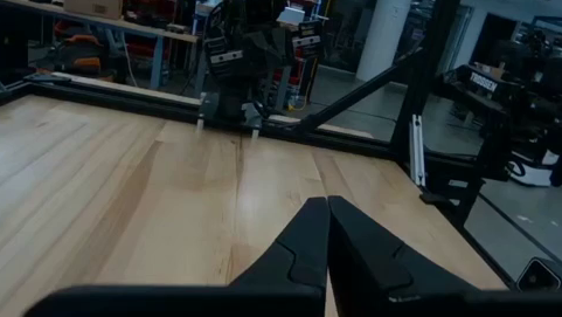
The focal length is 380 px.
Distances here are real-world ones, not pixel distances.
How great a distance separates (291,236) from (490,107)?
2.691 ft

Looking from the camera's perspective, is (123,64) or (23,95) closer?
(23,95)

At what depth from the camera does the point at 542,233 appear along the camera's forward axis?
9.240 feet

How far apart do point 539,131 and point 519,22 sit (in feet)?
16.97

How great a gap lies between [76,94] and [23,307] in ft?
1.73

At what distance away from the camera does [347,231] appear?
8.2 cm

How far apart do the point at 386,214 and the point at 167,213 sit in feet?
1.02

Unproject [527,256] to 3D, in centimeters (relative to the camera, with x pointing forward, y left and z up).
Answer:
(244.2, -164.4, -65.5)

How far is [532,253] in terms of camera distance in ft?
8.22

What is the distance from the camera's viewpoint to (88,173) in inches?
19.07

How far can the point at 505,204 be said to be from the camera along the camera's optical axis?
3.23m

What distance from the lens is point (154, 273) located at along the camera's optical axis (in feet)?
1.13

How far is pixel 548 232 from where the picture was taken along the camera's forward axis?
2.87 m

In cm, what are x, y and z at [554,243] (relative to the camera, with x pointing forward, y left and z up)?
(270.8, -203.3, -63.4)

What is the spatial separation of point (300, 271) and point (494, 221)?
3270 mm

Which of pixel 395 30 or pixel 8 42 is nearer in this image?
pixel 8 42

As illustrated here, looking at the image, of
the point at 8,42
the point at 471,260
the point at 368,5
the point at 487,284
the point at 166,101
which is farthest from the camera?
the point at 368,5

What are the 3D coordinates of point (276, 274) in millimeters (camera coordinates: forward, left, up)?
(64, 1, -19)

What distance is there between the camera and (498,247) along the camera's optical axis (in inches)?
97.63

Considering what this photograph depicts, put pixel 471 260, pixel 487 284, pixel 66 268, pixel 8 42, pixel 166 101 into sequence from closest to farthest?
pixel 66 268 → pixel 487 284 → pixel 471 260 → pixel 166 101 → pixel 8 42

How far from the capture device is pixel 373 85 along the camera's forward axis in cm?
75.1

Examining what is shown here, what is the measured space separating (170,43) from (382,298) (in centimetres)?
319.4
